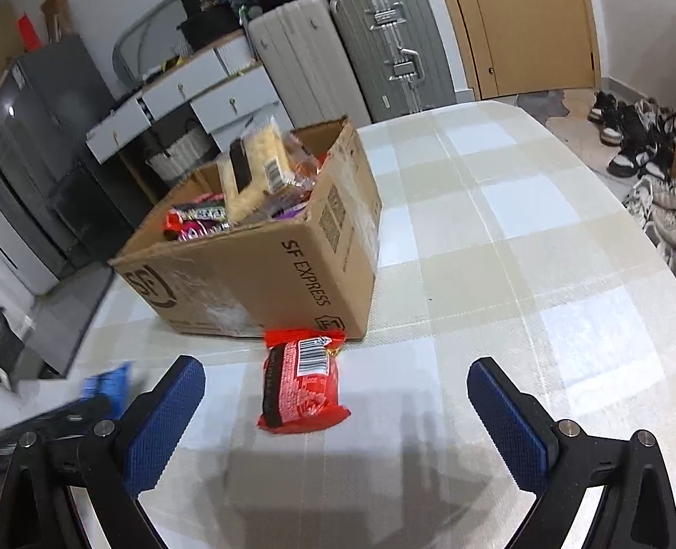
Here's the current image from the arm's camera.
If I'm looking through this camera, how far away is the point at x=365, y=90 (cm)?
107.0 centimeters

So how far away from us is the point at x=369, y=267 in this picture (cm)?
23.3 centimeters

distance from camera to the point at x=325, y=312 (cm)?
20.6 centimeters

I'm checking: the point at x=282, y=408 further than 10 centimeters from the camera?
Yep

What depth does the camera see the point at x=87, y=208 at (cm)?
136.5 centimeters

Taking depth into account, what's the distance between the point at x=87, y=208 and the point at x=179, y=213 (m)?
1.709 meters

